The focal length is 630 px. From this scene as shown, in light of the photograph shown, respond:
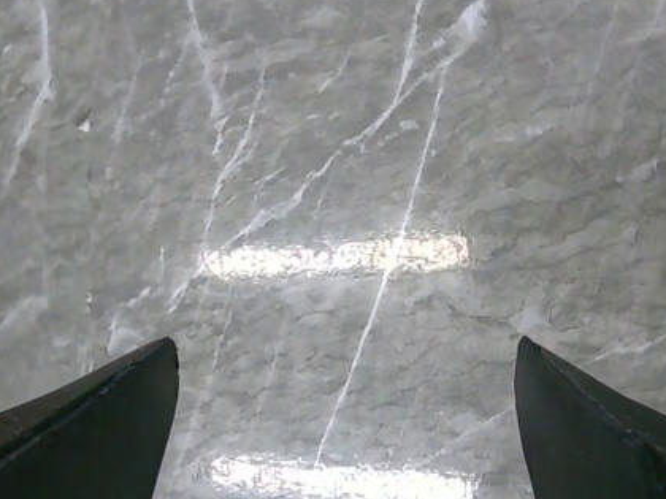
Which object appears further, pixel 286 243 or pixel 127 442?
pixel 286 243

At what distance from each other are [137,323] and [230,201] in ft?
0.295

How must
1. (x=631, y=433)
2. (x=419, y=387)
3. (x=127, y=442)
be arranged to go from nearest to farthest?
(x=631, y=433), (x=127, y=442), (x=419, y=387)

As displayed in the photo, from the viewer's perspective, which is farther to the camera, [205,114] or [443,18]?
[205,114]

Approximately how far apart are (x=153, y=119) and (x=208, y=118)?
0.038 metres

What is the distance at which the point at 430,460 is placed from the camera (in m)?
0.282

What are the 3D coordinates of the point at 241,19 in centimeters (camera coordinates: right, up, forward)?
(-4.8, 12.2, 34.1)

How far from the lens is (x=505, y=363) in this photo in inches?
10.66

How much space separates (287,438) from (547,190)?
17.3 cm

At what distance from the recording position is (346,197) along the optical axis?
1.012ft

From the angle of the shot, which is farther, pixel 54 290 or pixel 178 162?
pixel 54 290

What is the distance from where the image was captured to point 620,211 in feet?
0.841

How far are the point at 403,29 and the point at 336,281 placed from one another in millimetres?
126

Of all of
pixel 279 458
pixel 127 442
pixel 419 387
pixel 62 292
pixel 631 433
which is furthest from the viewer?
pixel 62 292

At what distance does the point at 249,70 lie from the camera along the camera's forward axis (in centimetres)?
33.7

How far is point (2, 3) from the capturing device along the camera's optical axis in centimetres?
41.8

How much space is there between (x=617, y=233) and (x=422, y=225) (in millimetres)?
85

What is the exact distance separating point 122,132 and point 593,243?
0.265 m

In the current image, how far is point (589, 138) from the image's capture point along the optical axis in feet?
0.866

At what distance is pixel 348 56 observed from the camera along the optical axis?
1.029ft

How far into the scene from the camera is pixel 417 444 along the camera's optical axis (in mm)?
284

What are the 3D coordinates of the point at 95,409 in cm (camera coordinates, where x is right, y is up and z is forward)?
(-4.1, -2.8, 10.7)

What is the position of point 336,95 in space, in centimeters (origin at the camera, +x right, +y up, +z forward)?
(0.2, 7.6, 31.5)
